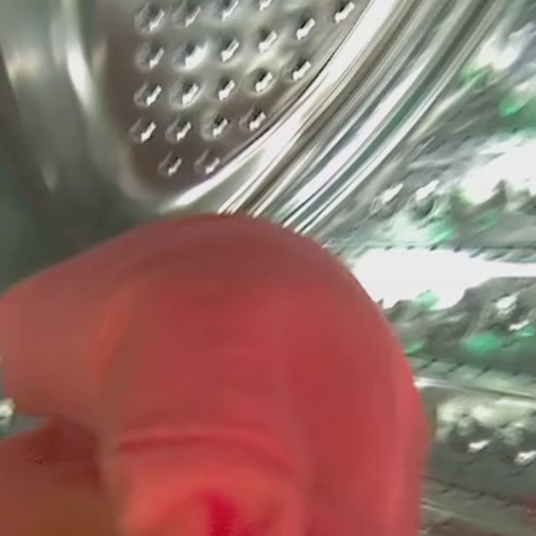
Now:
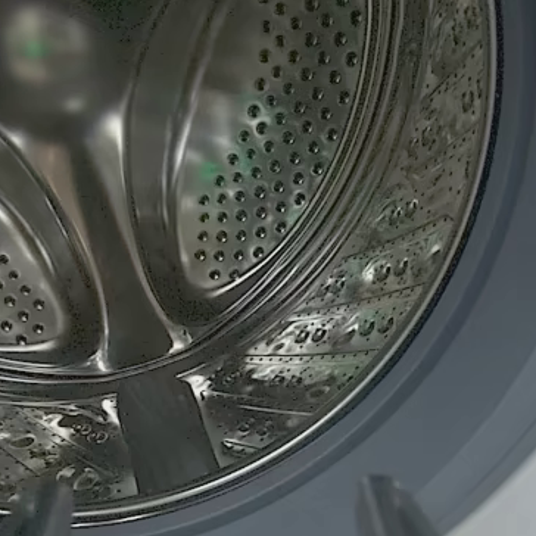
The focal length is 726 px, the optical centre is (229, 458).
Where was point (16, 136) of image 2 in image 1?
out of view
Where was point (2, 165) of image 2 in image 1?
out of view
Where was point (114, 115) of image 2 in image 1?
out of view
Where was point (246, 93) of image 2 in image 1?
out of view
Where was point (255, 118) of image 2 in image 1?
out of view
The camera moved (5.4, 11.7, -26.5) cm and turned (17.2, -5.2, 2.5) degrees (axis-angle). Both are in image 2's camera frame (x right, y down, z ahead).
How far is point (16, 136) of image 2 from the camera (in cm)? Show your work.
In image 1: out of view, so can't triangulate
Depth by eye ≈ 50.8 cm
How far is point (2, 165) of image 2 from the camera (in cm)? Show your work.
In image 1: out of view, so can't triangulate
Depth by eye ≈ 51.7 cm
